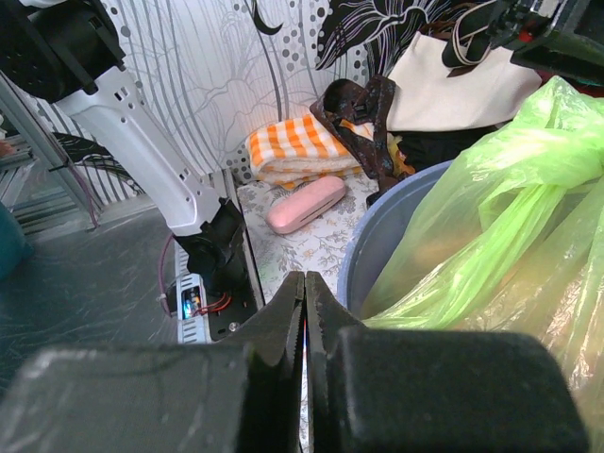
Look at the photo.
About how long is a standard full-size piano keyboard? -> A full-size 88-key piano keyboard is about 1.2 metres long.
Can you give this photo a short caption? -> Robot workspace with a bagged bin
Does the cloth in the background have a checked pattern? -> Yes, it has an orange and white checked pattern.
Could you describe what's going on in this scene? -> A robot's wrist camera looks past dark gripper fingers at a cluttered workspace, with a white and black robot arm on the left. On the right, a translucent green plastic bag sits in a round bluish-grey container. Behind them are a checked cloth, a pink object and a cream-coloured bag against a patterned backdrop.
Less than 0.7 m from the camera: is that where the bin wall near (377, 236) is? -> Yes.
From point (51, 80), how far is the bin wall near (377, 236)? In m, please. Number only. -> 0.307
